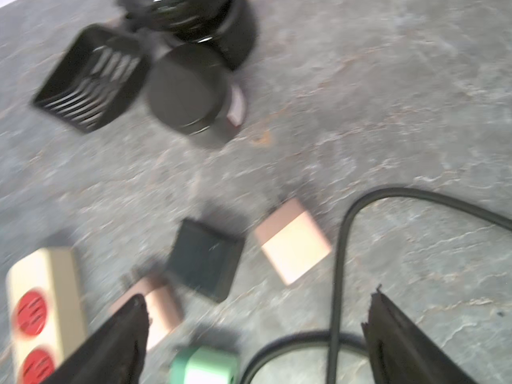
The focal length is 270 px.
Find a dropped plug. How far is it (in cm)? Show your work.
Pixel: (291, 242)
Opposite edges: (267, 258), (315, 222)
Span in the image = sqrt((315 - 267)^2 + (258 - 222)^2) = 60 px
Actual span: about 4.4 cm
Depth = focal length * actual span / span in the image = 270 * 4.4 / 60 = 19.8 cm
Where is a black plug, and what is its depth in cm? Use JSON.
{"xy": [203, 258], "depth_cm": 21.3}
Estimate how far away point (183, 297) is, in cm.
23.8
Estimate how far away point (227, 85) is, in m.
0.22
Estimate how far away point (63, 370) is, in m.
0.07
